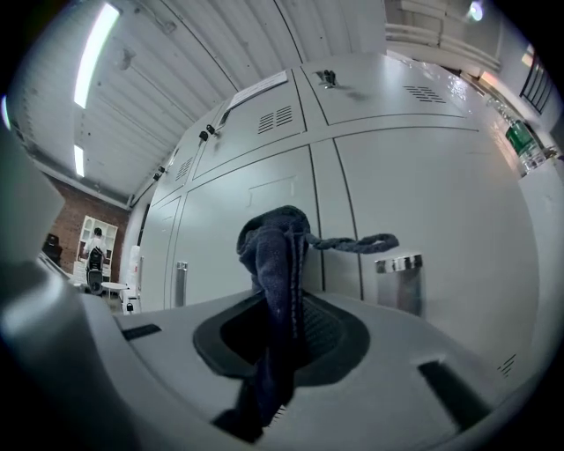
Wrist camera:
sensor-to-point x=184, y=208 distance: 24 centimetres
point x=213, y=277 → point x=228, y=306 length: 11 centimetres
foreground pick, the cloth @ x=275, y=265 vs point x=196, y=114: The cloth @ x=275, y=265
the handle @ x=397, y=281 camera range: 8 centimetres
